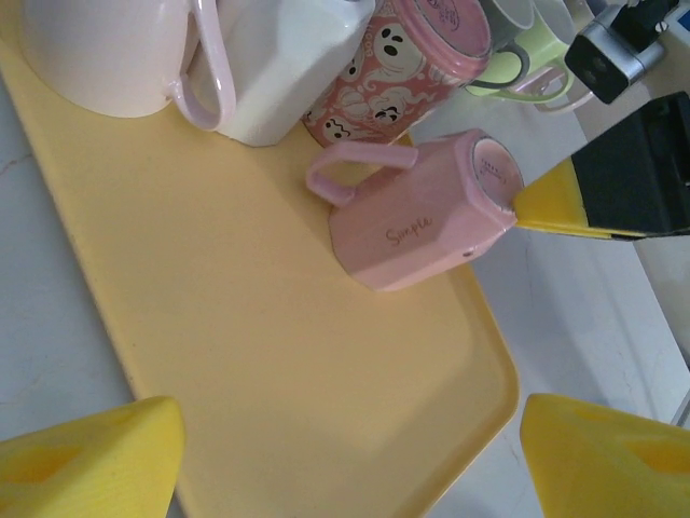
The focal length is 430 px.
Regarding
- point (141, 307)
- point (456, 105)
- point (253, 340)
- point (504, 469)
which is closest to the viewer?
point (141, 307)

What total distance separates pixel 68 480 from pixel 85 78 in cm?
21.4

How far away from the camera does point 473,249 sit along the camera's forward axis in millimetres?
249

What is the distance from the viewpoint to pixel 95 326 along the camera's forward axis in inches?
7.94

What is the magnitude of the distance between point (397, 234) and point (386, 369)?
0.095 metres

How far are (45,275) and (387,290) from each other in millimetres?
205

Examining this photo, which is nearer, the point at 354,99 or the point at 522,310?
the point at 354,99

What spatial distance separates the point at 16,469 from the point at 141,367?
0.486 ft

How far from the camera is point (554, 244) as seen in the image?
0.484 metres

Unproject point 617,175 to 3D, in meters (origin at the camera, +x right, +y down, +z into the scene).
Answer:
(0.127, -0.039, 0.197)

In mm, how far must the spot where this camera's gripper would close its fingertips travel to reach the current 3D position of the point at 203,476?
152

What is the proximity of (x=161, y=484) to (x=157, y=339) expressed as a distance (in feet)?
0.466

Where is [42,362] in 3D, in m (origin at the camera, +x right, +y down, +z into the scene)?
(-0.135, 0.046, 0.186)

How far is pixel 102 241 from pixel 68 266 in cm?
1.9

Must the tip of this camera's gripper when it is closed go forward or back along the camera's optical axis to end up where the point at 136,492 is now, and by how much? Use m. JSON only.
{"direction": "back", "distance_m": 0.018}

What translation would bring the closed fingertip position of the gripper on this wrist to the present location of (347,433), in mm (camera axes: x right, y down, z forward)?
(0, 73, 167)

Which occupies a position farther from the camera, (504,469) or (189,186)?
(504,469)

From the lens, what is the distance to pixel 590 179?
0.201 meters

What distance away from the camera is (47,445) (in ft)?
0.232

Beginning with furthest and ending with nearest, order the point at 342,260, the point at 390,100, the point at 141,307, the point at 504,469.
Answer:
the point at 504,469
the point at 342,260
the point at 390,100
the point at 141,307

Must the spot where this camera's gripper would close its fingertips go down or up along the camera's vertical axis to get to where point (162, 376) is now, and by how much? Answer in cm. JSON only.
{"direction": "down", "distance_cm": 2.4}

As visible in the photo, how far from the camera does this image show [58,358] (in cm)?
19.0

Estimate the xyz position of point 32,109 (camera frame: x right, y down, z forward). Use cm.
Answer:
(-15.8, -7.5, 21.2)

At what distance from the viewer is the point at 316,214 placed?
0.297 m

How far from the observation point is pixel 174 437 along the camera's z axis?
90mm

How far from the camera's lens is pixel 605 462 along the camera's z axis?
2.55 inches
